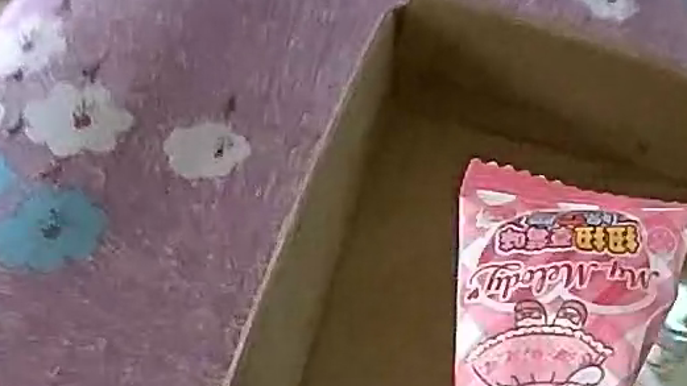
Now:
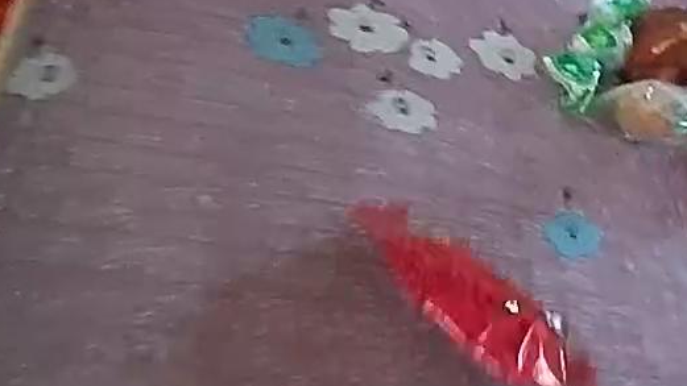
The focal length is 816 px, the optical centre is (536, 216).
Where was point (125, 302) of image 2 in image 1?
out of view
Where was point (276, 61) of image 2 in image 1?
out of view
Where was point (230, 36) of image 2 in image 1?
out of view
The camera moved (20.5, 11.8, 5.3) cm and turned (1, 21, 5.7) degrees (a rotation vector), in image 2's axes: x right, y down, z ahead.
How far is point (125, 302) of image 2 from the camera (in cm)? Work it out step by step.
Match in image 1: out of view, so can't triangulate
Depth by eye ≈ 16.2 cm
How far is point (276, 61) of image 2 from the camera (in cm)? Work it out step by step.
Match in image 1: out of view, so can't triangulate
Depth by eye ≈ 22.7 cm
